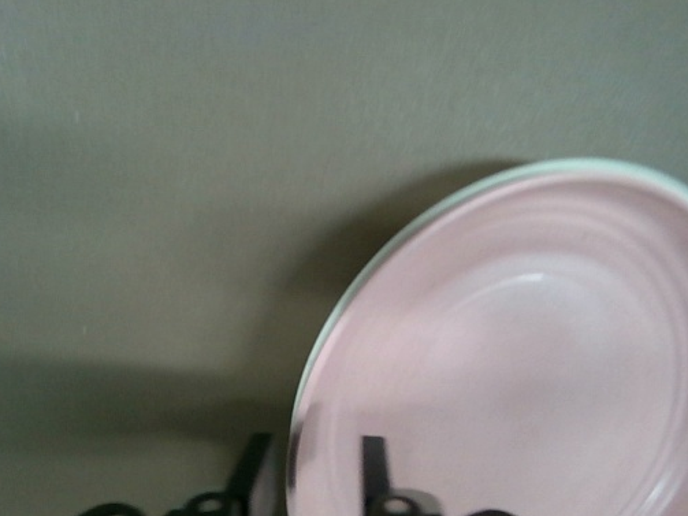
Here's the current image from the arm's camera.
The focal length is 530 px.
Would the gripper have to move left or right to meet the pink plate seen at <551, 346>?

right

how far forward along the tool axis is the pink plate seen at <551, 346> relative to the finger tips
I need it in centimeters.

2.6cm

